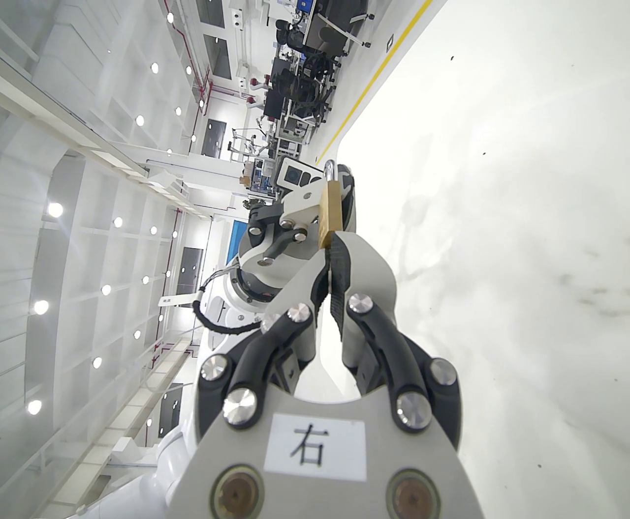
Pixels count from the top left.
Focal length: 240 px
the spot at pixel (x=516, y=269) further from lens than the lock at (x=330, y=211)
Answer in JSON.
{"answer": true}
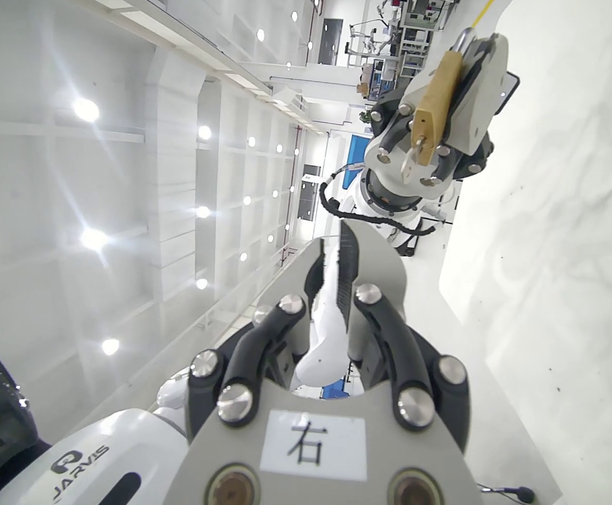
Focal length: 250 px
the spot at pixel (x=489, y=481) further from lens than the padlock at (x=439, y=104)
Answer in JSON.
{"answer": true}
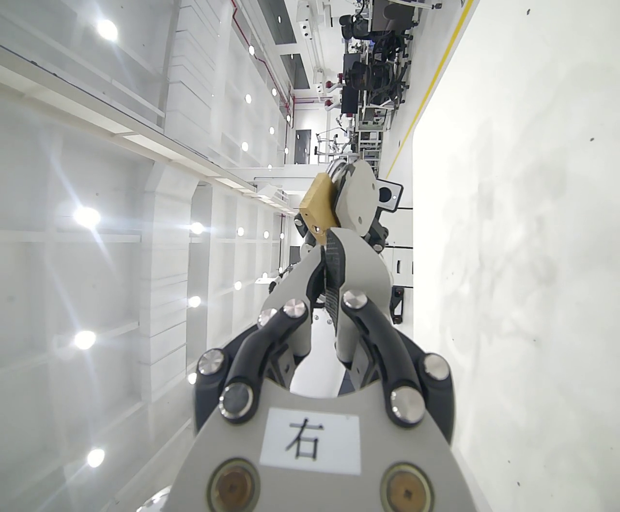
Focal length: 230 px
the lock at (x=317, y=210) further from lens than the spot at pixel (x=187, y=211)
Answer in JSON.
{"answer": false}
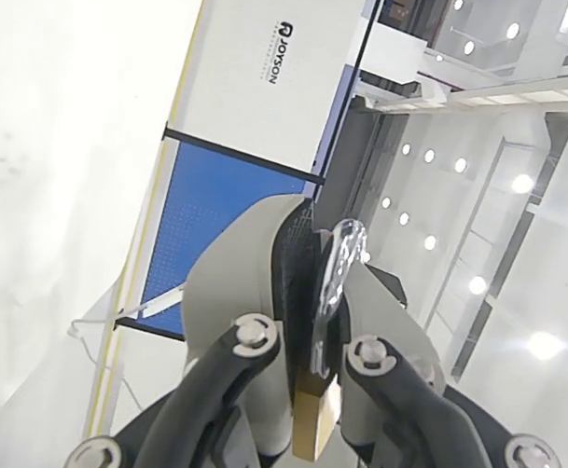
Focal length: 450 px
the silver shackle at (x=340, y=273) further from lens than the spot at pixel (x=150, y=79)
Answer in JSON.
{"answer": false}
